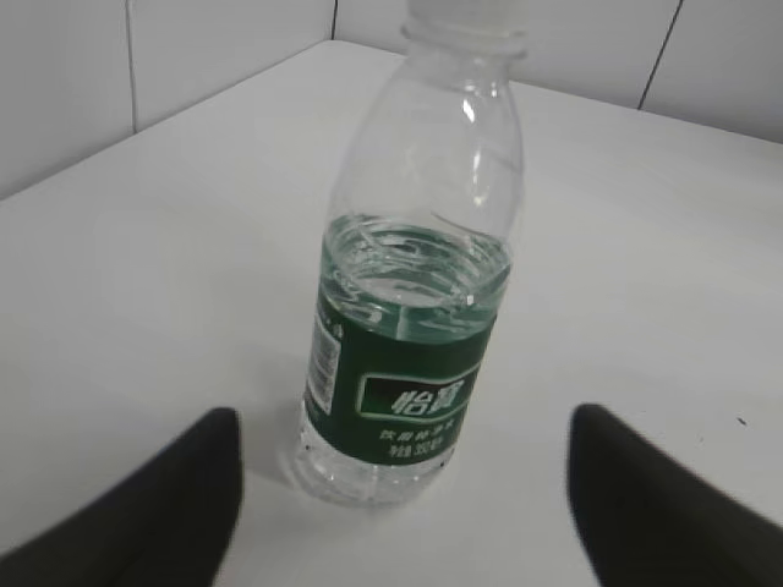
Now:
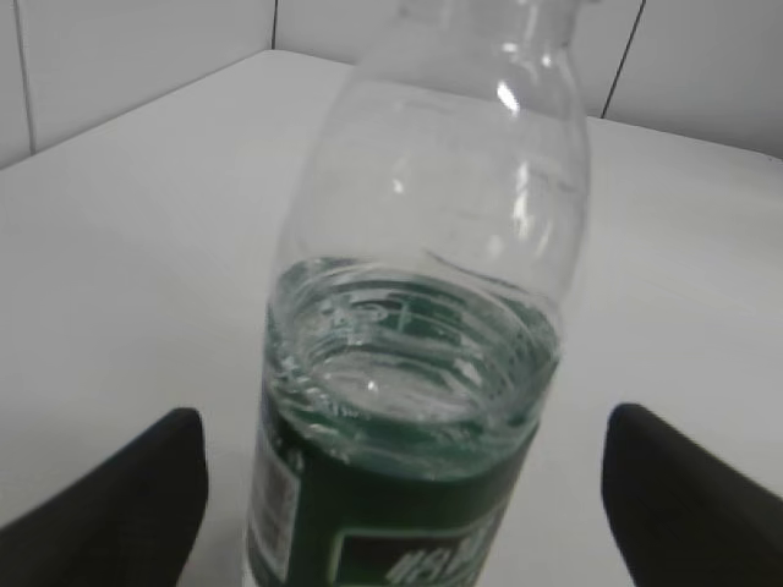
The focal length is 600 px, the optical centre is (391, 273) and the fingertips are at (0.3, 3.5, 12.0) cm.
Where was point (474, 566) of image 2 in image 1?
[452, 413]
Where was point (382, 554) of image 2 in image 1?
[389, 392]
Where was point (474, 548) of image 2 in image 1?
[450, 398]
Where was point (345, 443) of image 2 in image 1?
[369, 318]
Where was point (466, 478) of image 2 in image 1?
[442, 344]
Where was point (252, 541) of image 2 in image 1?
[309, 394]
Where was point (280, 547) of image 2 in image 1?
[327, 391]
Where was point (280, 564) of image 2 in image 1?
[327, 403]
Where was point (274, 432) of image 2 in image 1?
[325, 316]
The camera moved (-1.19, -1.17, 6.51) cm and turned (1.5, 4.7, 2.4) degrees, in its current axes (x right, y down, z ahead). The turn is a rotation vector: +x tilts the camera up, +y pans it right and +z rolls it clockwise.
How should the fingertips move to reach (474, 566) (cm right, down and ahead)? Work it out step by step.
In image 1: (452, 413)
Lens distortion: small
With the camera's turn undone = (452, 413) rotated by (-1.5, -4.7, -2.4) degrees = (409, 427)
Disparity in y = 427 − 566 = -139 px
Pixels from centre = 427 − 273 = 154 px
Depth = (focal length × move down − pixels from centre × move ahead) ÷ disparity = (600 × (-1.17) − 154 × 6.51) ÷ (-139) = (-702 − 1002.54) ÷ (-139) = -1704.54 ÷ (-139) = 12.3 cm
Right of the camera = (x − centre x) × depth ÷ focal length = (474 − 391) × 12.3 ÷ 600 = 1.7 cm
Down from the camera = (y − centre y) × depth ÷ focal length = (566 − 273) × 12.3 ÷ 600 = 6.0 cm
Offset = (right, down, depth) − fingertips = (1.7, 6.0, 12.3) − (0.3, 3.5, 12.0) = (1.4, 2.5, 0.3) cm
Would the fingertips close on that exact spot? no
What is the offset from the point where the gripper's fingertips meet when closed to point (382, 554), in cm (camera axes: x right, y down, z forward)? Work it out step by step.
In image 1: (389, 392)
Lens distortion: small
With the camera's turn undone = (389, 392) rotated by (-1.5, -4.7, -2.4) degrees = (345, 410)
Disparity in y = 410 − 554 = -144 px
Pixels from centre = 410 − 273 = 137 px
Depth = (focal length × move down − pixels from centre × move ahead) ÷ disparity = (600 × (-1.17) − 137 × 6.51) ÷ (-144) = (-702 − 891.87) ÷ (-144) = -1593.87 ÷ (-144) = 11.1 cm
Right of the camera = (x − centre x) × depth ÷ focal length = (382 − 391) × 11.1 ÷ 600 = -0.2 cm
Down from the camera = (y − centre y) × depth ÷ focal length = (554 − 273) × 11.1 ÷ 600 = 5.2 cm
Offset = (right, down, depth) − fingertips = (-0.2, 5.2, 11.1) − (0.3, 3.5, 12.0) = (-0.5, 1.7, -0.9) cm
Would the fingertips close on that exact spot? maybe
